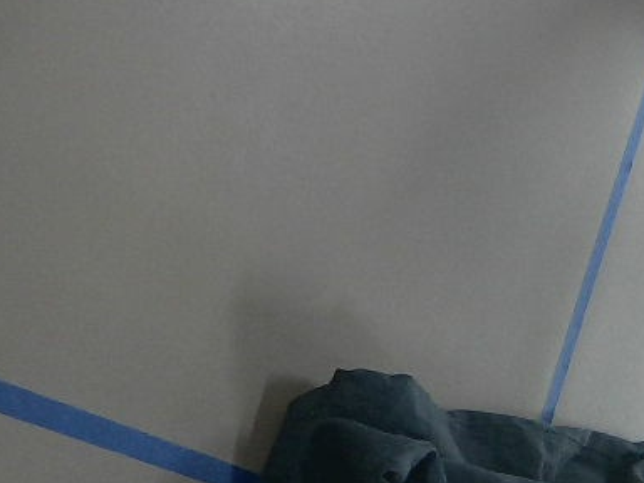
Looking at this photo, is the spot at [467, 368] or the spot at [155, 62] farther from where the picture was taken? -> spot at [467, 368]
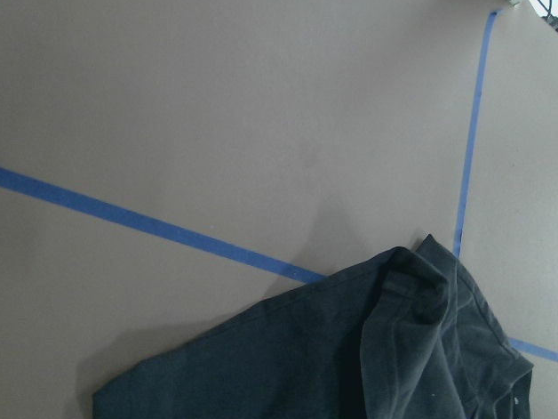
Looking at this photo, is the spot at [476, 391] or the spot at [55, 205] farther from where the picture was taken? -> spot at [476, 391]
